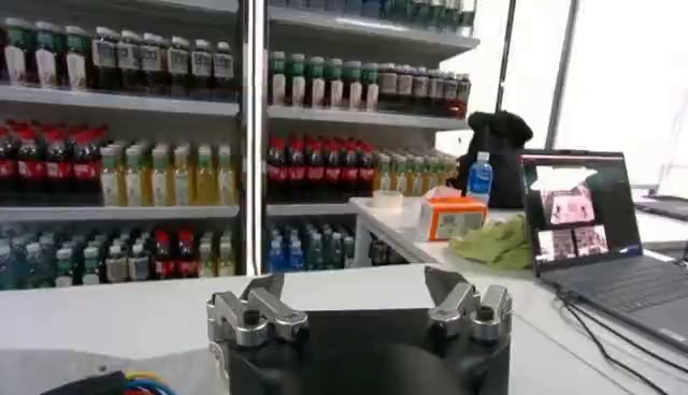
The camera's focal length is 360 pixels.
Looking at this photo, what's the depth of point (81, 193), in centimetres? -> about 116.5 centimetres
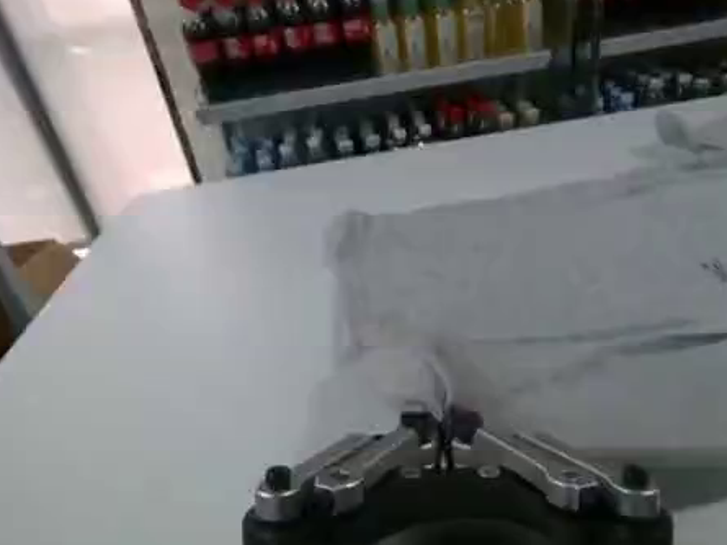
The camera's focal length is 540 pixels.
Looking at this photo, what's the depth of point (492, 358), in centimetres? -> about 31.3 centimetres
